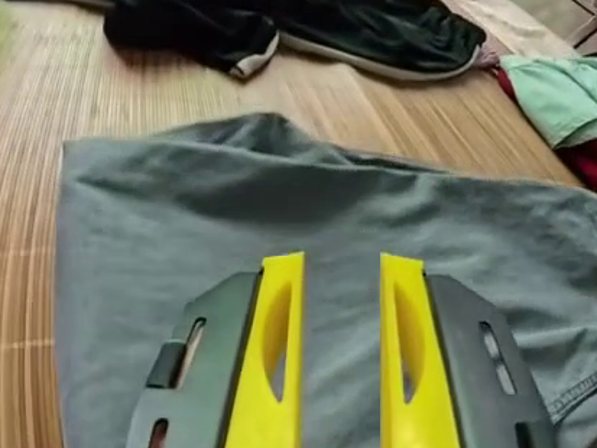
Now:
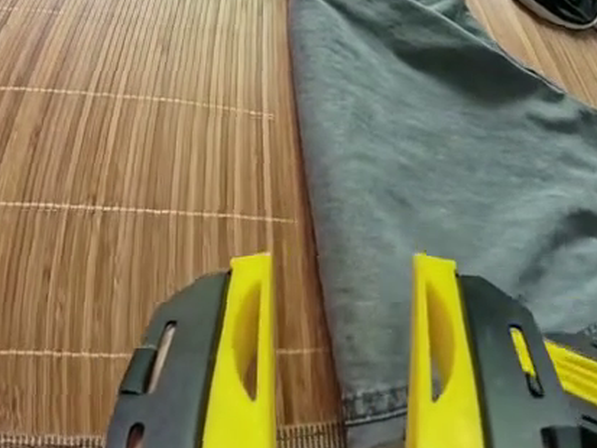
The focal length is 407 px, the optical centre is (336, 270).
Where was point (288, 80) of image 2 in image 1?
[56, 289]
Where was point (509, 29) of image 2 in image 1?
[357, 113]
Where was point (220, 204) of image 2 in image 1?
out of view
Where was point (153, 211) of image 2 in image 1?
out of view
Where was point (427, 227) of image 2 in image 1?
hidden
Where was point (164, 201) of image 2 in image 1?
out of view
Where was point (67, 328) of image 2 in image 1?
out of view
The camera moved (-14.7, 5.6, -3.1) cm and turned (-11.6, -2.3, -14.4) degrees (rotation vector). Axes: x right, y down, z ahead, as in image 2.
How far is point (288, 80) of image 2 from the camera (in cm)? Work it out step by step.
Same point in image 1: (56, 289)
Lens distortion: too large to triangulate
Depth by eye ~ 28.6 cm
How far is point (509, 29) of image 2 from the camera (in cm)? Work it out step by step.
Same point in image 1: (357, 113)
Lens distortion: too large to triangulate
Depth by eye ~ 52.9 cm
